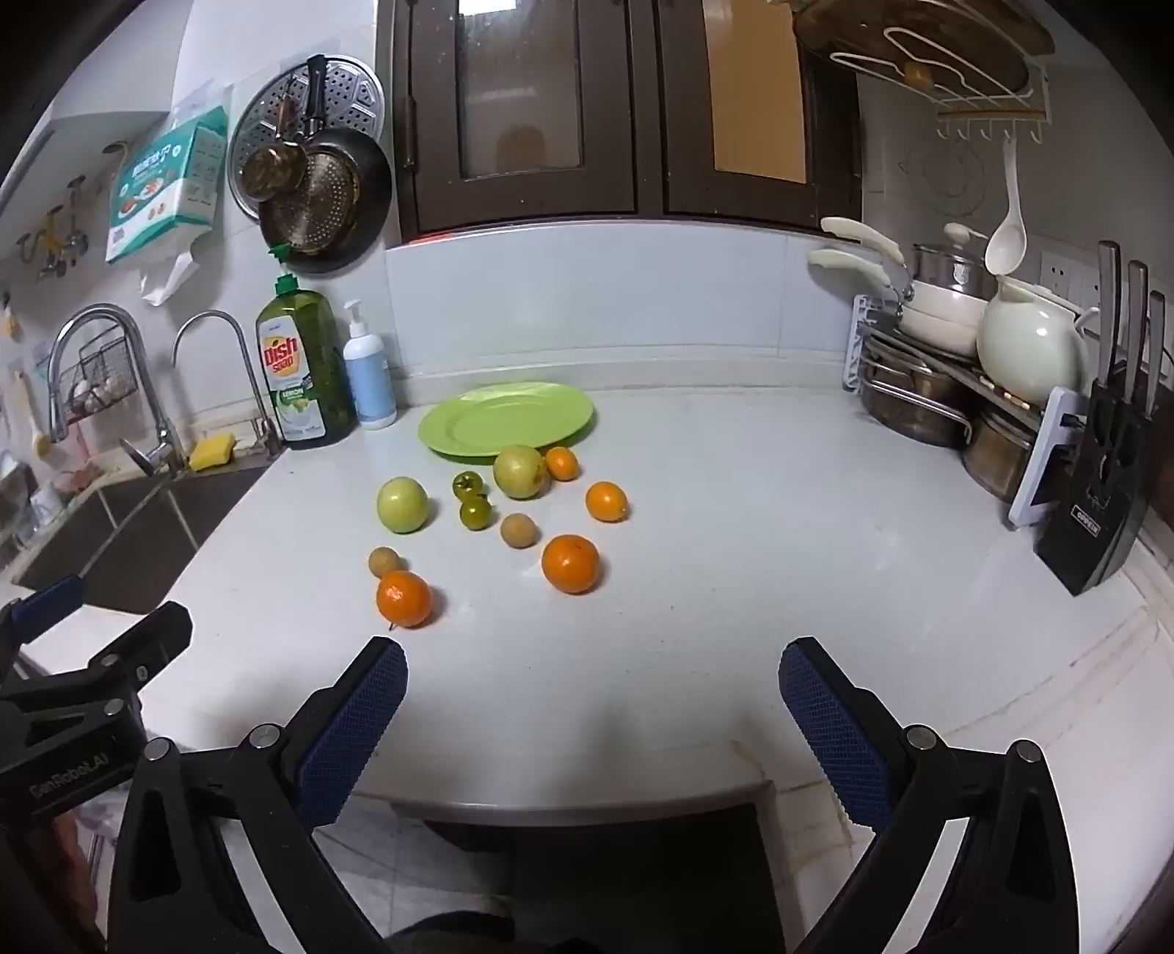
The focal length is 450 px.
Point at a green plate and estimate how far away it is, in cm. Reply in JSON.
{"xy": [491, 419], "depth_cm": 58.2}
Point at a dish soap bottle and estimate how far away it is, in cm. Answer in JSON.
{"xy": [295, 326], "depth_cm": 46.4}
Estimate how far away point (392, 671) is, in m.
0.097
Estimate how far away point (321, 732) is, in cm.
6.6
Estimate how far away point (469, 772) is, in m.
0.210
